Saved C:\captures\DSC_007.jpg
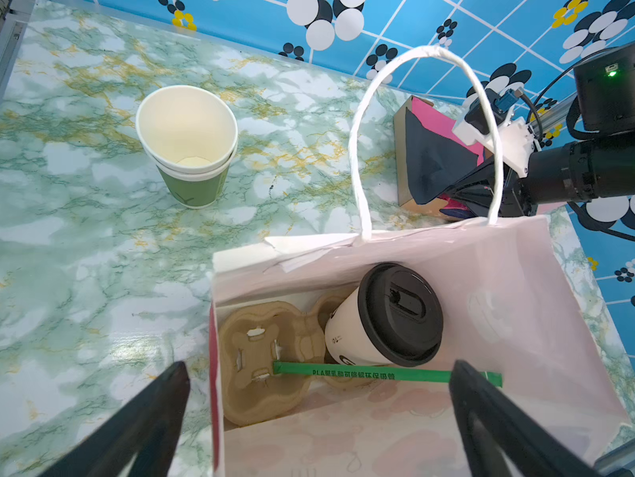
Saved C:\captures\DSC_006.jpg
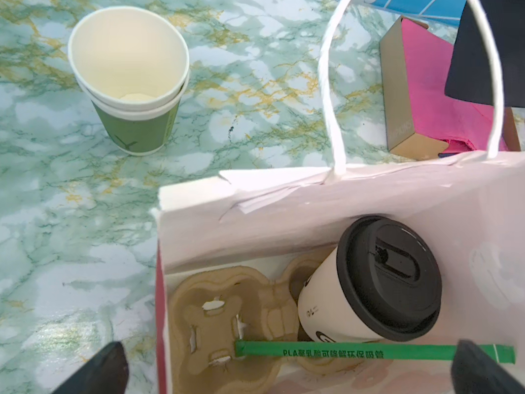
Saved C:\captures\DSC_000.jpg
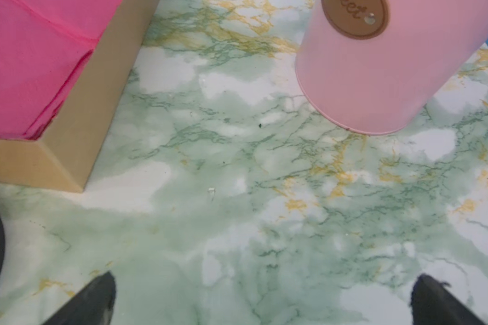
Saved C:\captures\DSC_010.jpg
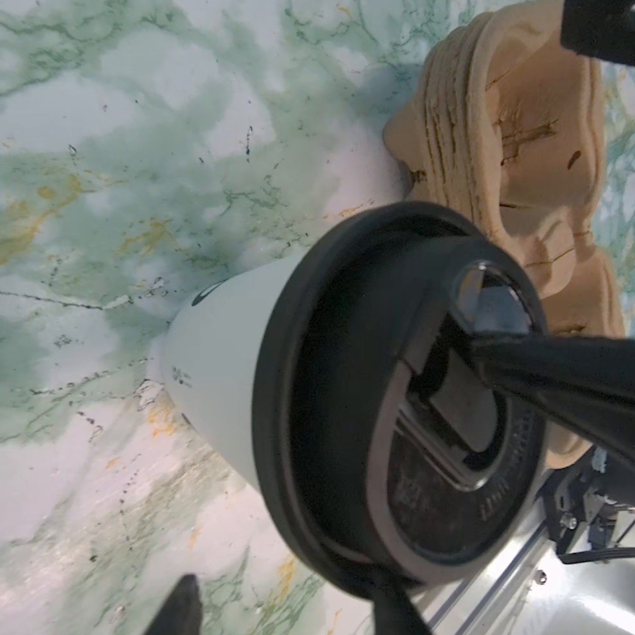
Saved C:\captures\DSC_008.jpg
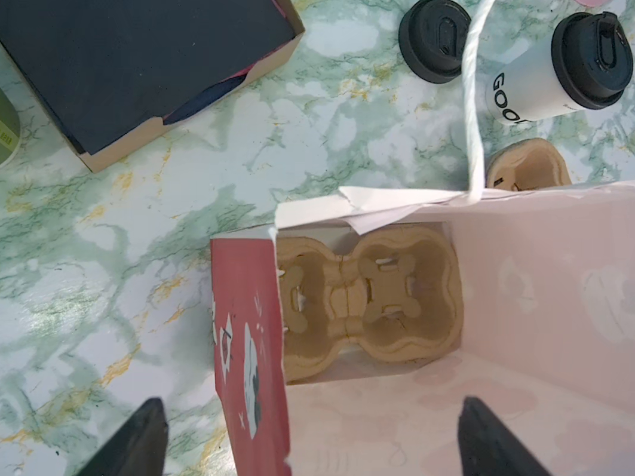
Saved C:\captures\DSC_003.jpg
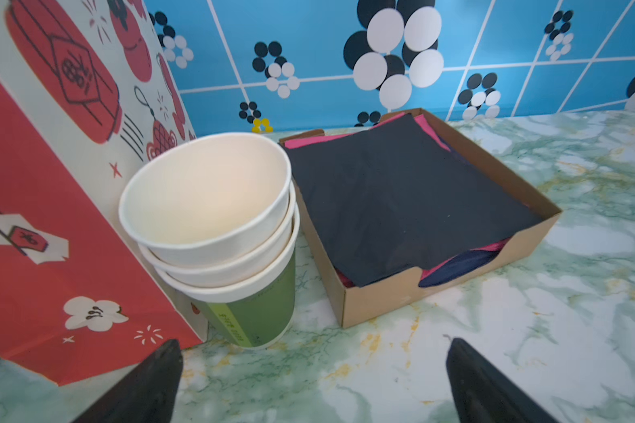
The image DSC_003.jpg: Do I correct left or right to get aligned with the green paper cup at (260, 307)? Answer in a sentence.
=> To grasp the green paper cup at (260, 307), the jaws have to slide left.
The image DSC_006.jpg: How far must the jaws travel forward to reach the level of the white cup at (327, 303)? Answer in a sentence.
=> The white cup at (327, 303) lies ahead of the gripper tips, along the gripper axis, by 5.0 in.
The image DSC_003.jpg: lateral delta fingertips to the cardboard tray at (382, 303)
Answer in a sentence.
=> Seen from the wrist camera, the cardboard tray at (382, 303) is offset from the fingertips by 2.4 in right.
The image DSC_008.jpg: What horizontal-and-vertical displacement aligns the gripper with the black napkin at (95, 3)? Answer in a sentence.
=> The end effector points straight at the black napkin at (95, 3) after shifting 6.3 in left and 2.8 in up.
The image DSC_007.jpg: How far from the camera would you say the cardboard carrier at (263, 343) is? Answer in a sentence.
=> The distance between the lens and the cardboard carrier at (263, 343) is 12.7 in.
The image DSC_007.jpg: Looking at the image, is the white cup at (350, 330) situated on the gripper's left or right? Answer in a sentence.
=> To bring the tool in line with the white cup at (350, 330), nudge it right.
